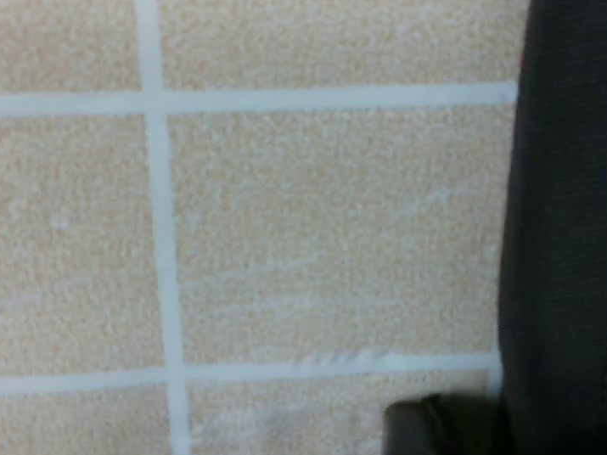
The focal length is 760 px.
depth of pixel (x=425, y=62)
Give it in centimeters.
The depth is 9.5 centimeters.
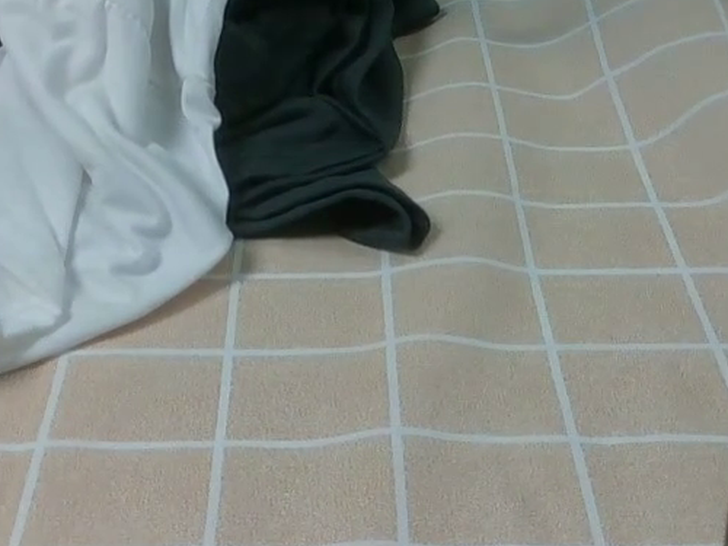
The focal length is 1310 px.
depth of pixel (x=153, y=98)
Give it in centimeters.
The depth is 43.9 centimeters.
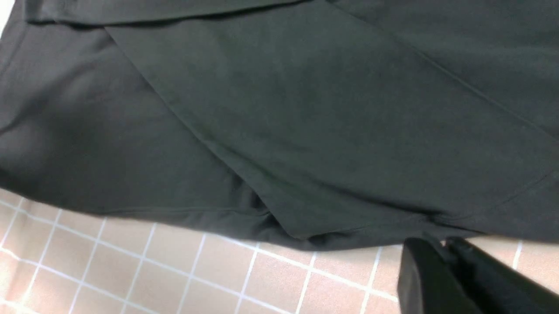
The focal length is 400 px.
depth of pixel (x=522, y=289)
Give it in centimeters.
The depth is 8.4 centimeters.
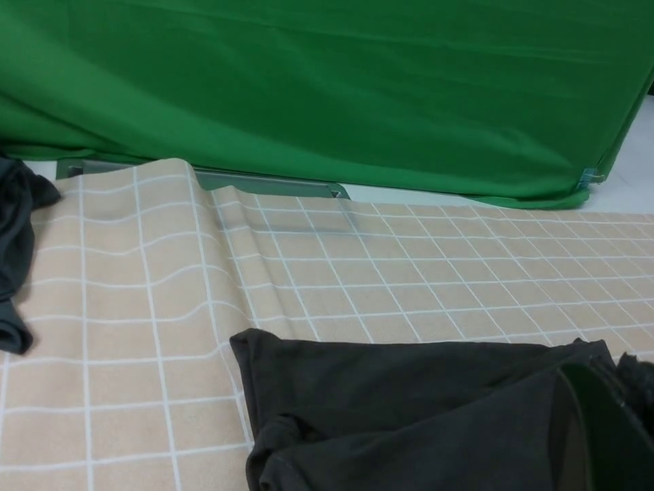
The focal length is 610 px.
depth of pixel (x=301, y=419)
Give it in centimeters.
The depth is 38.8 centimeters.
